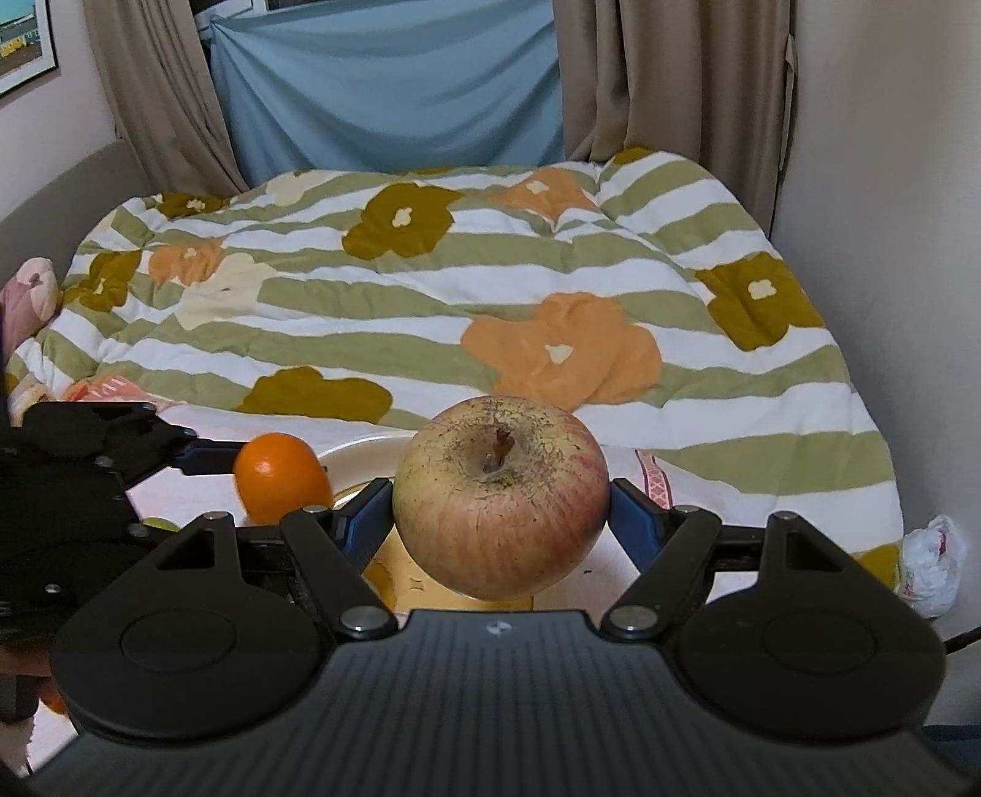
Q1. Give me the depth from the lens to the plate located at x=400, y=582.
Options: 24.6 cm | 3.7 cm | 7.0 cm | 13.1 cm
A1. 24.6 cm

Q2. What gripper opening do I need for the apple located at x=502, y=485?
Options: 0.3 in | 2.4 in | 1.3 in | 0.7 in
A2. 2.4 in

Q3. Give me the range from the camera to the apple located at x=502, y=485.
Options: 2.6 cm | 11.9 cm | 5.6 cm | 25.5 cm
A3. 11.9 cm

